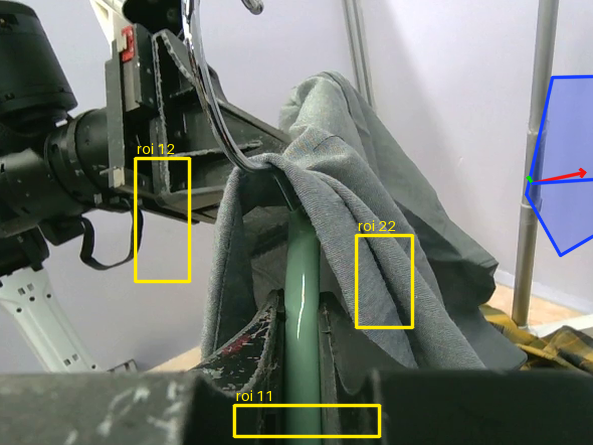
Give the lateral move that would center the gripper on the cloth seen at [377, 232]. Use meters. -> Right: 0.024 metres.
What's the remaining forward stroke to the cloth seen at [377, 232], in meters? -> ~0.006 metres.
